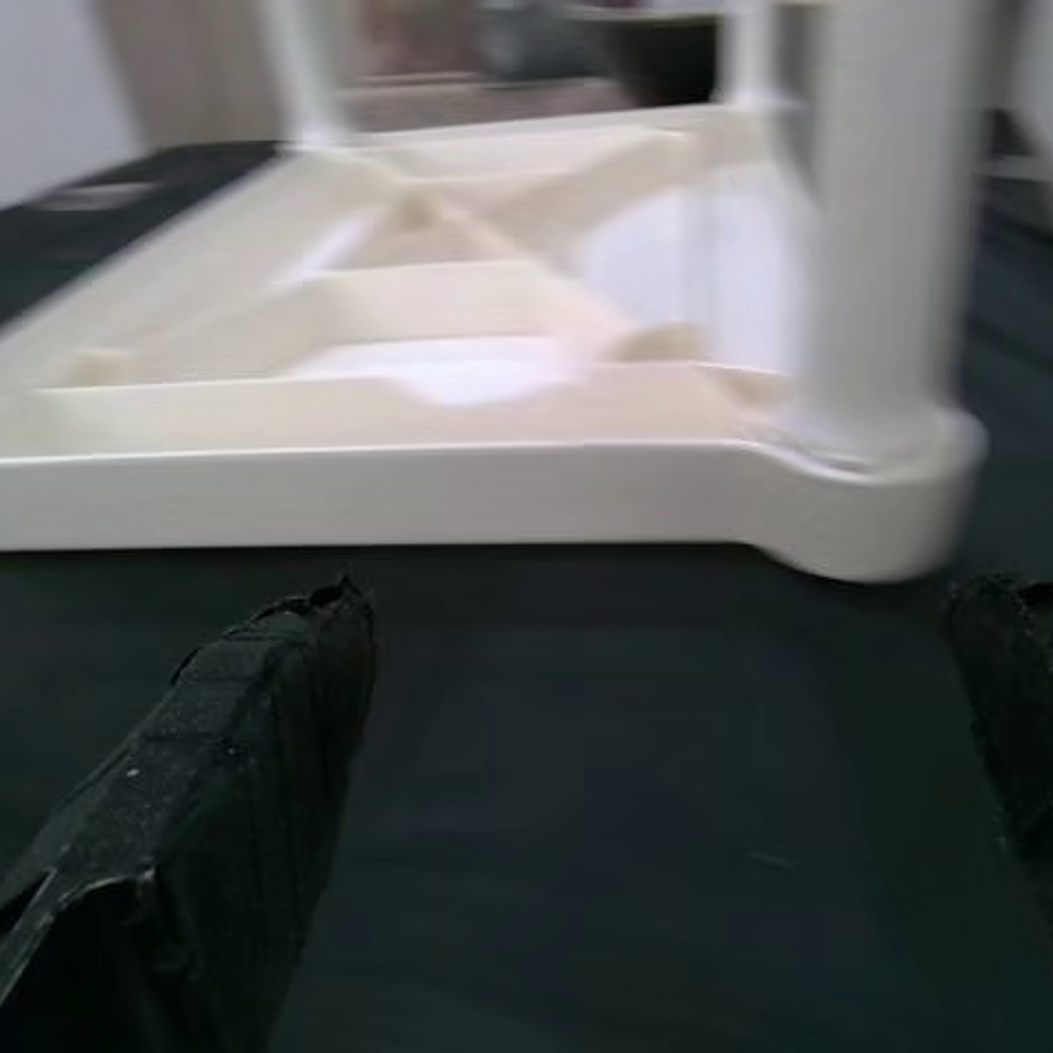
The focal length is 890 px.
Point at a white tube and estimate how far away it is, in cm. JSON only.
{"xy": [902, 64], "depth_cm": 17.9}
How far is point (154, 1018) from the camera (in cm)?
6.3
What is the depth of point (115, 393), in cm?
31.6
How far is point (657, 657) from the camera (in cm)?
22.4
